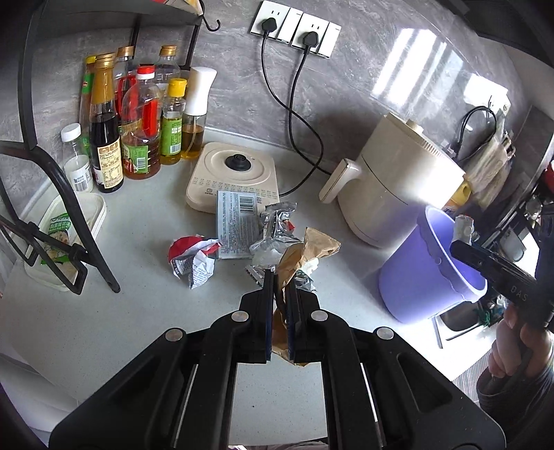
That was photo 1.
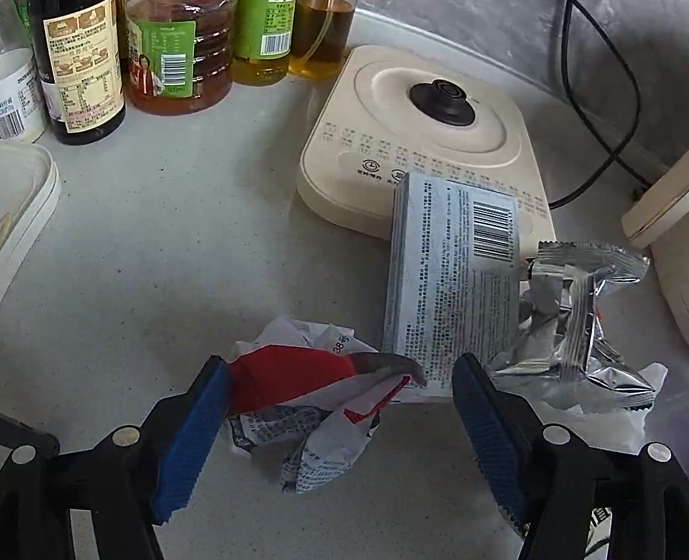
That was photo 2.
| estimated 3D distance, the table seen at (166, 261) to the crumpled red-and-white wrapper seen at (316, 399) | 121 mm |
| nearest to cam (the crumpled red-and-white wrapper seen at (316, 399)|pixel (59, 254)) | the crumpled red-and-white wrapper seen at (316, 399) |
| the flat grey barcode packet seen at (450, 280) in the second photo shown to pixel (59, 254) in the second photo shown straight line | 207 mm |
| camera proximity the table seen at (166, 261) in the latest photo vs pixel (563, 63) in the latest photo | the table seen at (166, 261) in the latest photo |
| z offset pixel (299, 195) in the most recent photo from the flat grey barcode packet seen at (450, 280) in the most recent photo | 61 mm |
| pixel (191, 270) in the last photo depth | 188 mm |
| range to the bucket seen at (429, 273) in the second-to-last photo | 248 mm |
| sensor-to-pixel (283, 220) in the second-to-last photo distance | 309 mm |
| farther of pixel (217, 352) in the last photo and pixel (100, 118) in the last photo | pixel (100, 118) in the last photo |
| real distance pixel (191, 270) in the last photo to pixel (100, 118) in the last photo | 136 mm |
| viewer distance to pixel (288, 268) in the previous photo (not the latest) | 132 mm |
